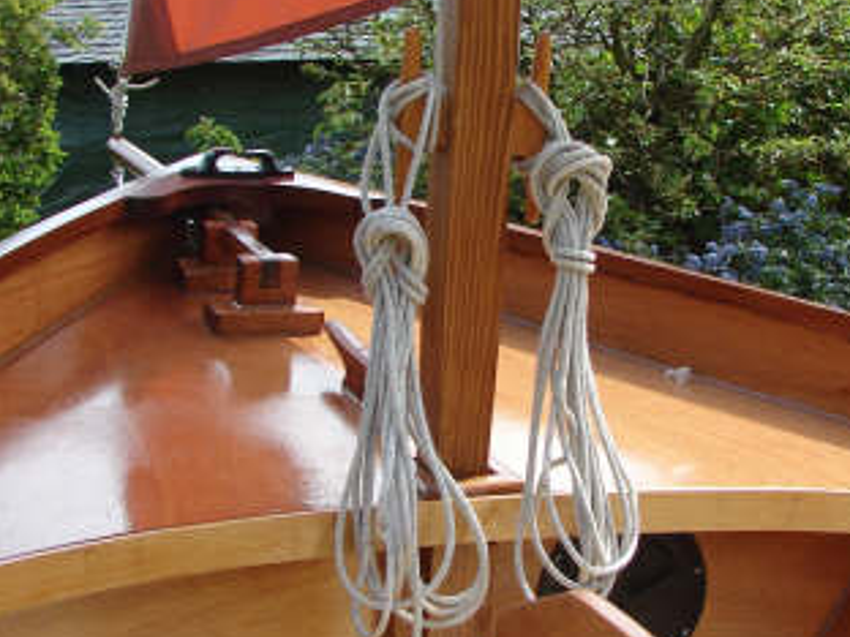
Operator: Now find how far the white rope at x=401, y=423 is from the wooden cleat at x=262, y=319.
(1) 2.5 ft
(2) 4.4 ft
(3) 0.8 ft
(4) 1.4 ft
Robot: (1) 2.5 ft
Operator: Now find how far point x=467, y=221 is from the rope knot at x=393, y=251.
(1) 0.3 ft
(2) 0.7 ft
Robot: (1) 0.3 ft
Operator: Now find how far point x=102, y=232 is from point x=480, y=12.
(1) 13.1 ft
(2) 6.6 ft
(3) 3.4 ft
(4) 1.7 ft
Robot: (3) 3.4 ft
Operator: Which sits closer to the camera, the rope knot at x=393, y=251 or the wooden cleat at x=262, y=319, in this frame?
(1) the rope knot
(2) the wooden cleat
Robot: (1) the rope knot
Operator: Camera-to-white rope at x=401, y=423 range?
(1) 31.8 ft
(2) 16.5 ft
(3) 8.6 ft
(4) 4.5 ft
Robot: (4) 4.5 ft
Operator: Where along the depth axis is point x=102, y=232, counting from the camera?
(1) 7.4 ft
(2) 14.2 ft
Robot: (1) 7.4 ft
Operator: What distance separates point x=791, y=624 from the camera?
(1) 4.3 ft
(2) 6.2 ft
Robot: (2) 6.2 ft
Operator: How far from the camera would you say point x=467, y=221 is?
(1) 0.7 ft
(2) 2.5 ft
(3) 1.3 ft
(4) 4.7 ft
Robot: (4) 4.7 ft
